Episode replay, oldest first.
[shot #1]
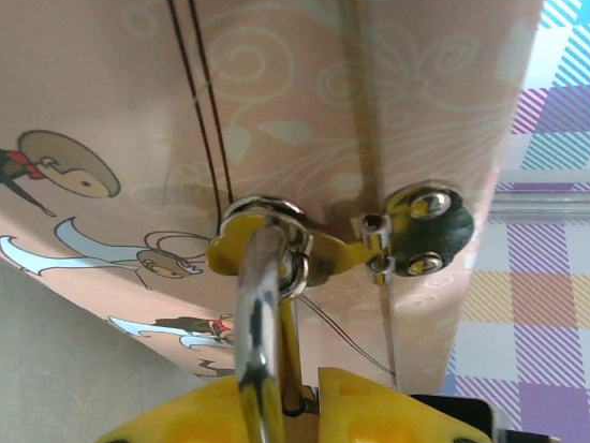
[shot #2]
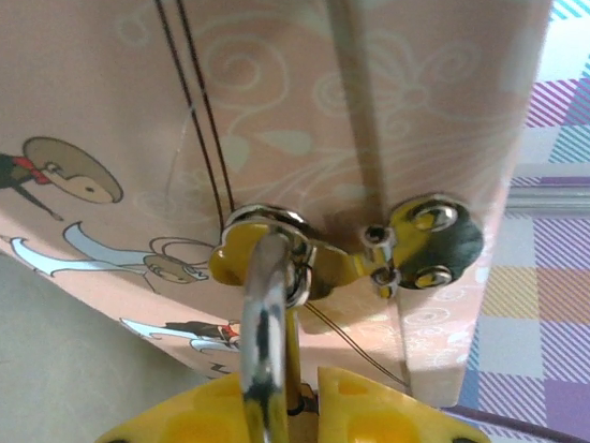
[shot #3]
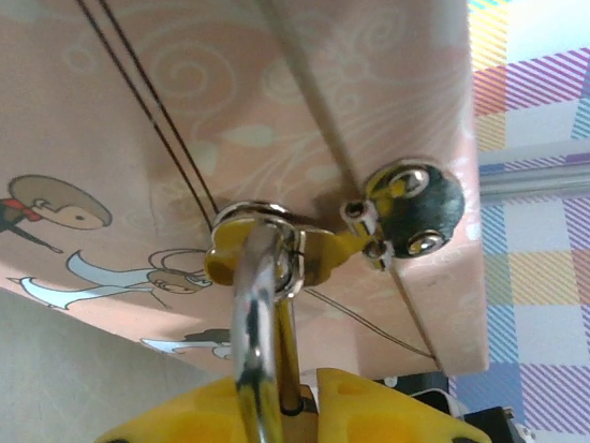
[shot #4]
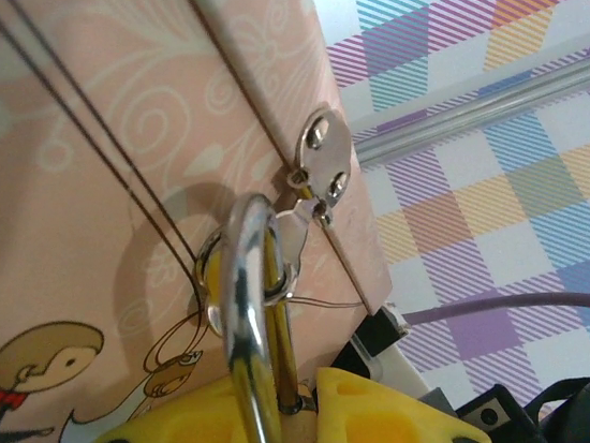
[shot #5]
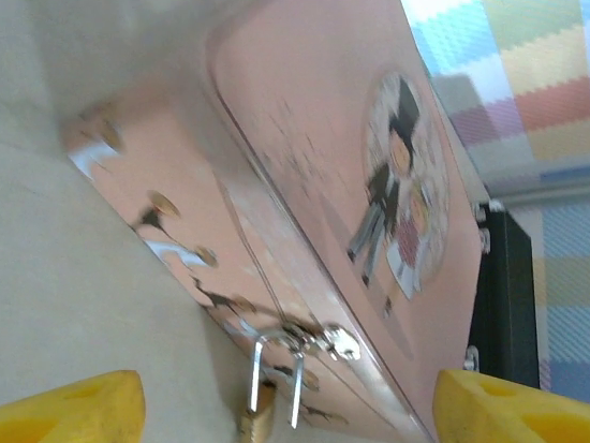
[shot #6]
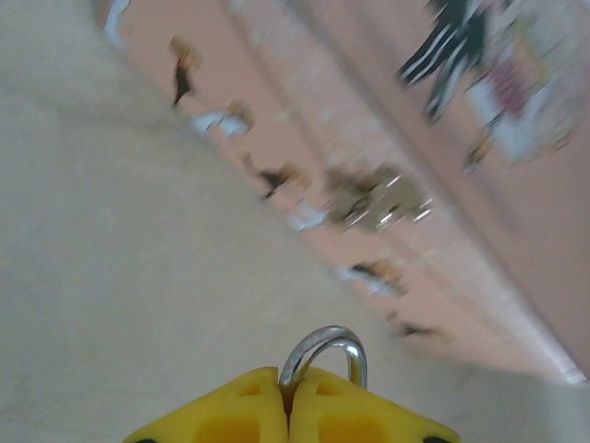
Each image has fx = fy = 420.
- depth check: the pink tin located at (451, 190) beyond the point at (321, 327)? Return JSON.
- {"result": false}
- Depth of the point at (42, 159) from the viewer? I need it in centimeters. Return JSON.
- {"result_cm": 14.7}
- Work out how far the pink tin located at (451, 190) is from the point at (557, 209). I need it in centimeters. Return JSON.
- {"result_cm": 6.7}
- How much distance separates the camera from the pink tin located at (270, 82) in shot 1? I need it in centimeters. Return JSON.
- {"result_cm": 4.5}
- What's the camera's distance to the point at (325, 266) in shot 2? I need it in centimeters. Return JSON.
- {"result_cm": 6.9}
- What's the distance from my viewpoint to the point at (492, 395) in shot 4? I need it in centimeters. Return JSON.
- {"result_cm": 15.9}
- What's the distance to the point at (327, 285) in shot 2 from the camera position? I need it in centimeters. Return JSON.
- {"result_cm": 7.5}
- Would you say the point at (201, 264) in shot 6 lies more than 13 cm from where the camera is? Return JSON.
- {"result": true}
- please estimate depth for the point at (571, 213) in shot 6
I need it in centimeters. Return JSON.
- {"result_cm": 17.7}
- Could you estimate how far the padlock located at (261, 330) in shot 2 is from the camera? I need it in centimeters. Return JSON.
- {"result_cm": 5.5}
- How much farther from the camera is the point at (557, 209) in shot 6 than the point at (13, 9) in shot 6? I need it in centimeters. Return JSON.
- {"result_cm": 2.2}
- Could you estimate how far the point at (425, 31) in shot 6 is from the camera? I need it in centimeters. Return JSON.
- {"result_cm": 14.0}
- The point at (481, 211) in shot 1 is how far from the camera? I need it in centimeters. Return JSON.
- {"result_cm": 6.2}
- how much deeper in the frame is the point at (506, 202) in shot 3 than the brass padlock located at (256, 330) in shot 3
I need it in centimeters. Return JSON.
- {"result_cm": 67.6}
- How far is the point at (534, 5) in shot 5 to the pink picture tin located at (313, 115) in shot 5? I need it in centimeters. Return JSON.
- {"result_cm": 45.6}
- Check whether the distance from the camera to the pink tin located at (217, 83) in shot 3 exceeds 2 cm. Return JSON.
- {"result": true}
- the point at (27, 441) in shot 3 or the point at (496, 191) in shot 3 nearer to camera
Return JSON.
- {"result": "point at (27, 441) in shot 3"}
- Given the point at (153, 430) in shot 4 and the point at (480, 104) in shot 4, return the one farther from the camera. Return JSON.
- {"result": "point at (480, 104) in shot 4"}
